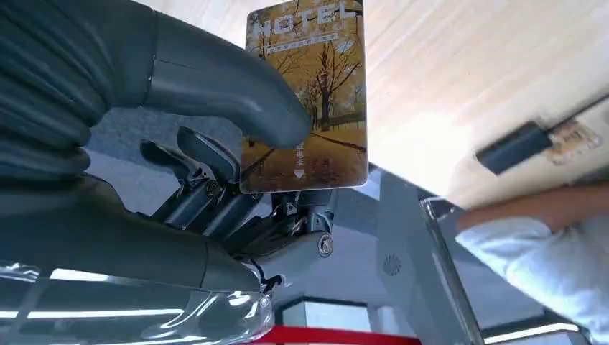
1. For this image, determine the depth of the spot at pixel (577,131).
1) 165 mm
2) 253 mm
2)
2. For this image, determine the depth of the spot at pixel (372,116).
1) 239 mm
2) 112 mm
1)
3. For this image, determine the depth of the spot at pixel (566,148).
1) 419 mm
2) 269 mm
2)
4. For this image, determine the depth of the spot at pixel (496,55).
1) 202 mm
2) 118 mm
1)
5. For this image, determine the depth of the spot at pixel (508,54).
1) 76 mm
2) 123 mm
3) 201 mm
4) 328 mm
3)
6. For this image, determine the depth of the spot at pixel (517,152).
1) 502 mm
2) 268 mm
2)
